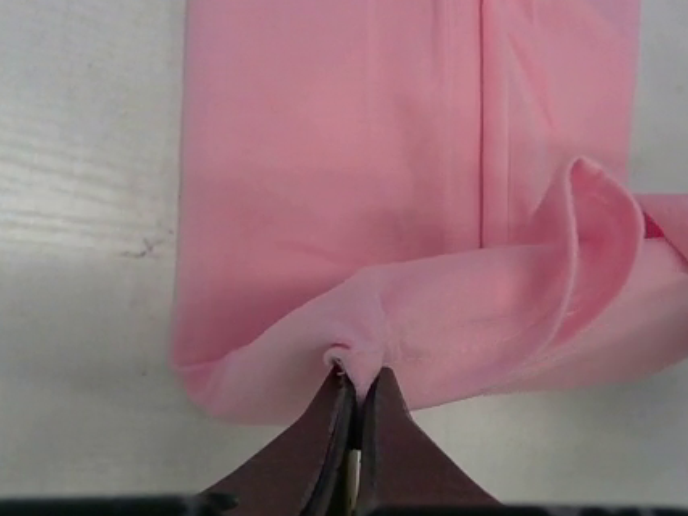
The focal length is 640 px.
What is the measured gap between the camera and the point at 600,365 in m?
0.224

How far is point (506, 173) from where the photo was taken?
0.308 metres

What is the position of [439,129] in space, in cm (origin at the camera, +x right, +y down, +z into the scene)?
(4.4, -5.9, 29.4)

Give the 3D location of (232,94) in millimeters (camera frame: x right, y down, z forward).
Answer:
(-42, -63, 253)

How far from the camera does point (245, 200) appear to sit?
0.838ft

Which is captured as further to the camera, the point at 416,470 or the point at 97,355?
the point at 97,355

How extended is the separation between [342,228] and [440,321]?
0.099 m

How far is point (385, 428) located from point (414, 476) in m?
0.020

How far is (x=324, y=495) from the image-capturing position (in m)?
0.075

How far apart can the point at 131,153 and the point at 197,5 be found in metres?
0.062

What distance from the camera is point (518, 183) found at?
31.2cm

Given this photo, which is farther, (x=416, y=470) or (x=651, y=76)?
(x=651, y=76)

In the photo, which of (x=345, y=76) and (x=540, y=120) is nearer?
(x=345, y=76)

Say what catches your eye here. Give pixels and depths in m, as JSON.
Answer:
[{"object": "pink t-shirt", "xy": [363, 153], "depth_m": 0.277}]

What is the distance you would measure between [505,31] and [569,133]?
0.205 feet

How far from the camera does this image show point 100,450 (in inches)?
9.10

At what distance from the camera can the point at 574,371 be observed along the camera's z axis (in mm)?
220

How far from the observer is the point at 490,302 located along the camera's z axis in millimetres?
192
